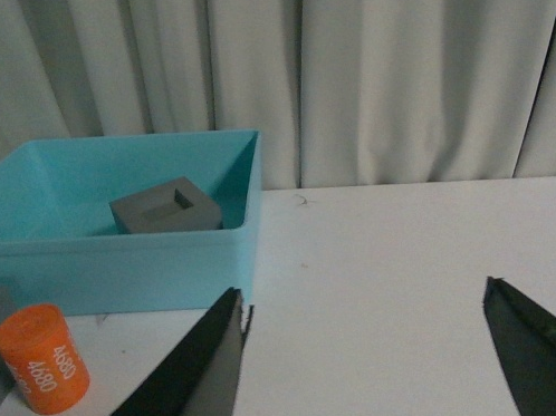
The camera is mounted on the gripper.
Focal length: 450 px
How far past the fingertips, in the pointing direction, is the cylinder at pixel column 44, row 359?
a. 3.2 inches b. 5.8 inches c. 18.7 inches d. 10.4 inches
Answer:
b
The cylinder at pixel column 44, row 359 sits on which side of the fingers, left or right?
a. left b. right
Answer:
a
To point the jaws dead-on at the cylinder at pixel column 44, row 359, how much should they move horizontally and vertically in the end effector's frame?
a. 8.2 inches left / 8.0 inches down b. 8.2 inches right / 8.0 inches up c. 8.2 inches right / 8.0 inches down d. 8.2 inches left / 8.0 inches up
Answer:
a
